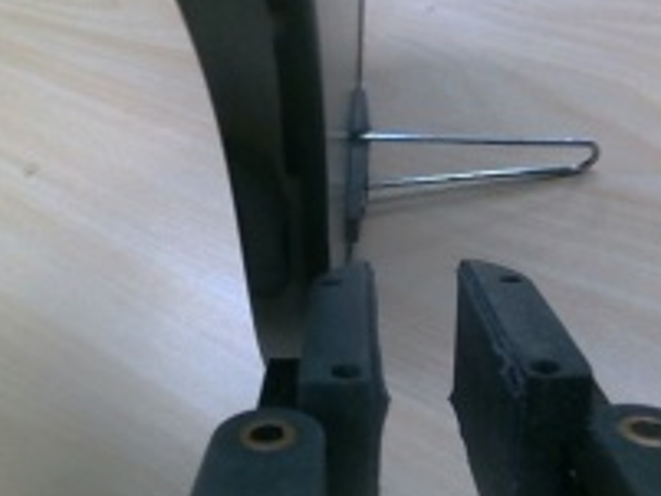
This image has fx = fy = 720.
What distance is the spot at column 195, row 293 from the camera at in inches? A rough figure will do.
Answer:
9 inches
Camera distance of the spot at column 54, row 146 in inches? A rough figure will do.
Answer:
11 inches
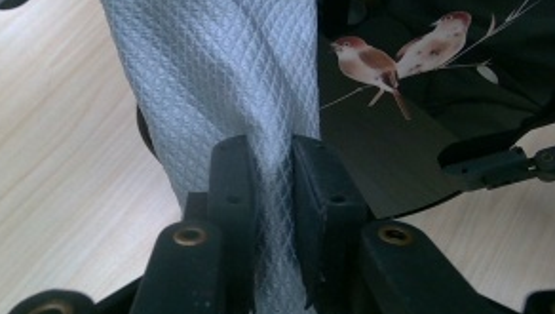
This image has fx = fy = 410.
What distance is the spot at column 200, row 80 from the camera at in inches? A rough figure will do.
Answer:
4 inches
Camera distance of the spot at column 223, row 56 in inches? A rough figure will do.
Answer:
4 inches
